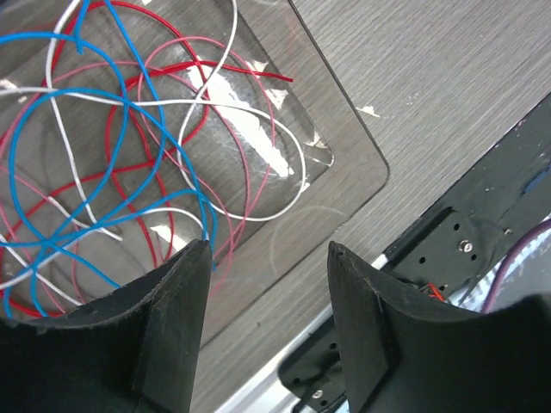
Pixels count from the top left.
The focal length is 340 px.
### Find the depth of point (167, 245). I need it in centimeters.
I'd say 21 centimeters.

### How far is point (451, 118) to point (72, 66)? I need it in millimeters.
Approximately 253 millimeters.

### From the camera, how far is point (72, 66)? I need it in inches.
Around 7 inches.

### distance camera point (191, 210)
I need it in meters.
Roughly 0.21 meters.

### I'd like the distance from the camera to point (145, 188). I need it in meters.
Point (145, 188) sits about 0.20 meters away.

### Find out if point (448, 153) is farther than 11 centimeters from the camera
Yep.

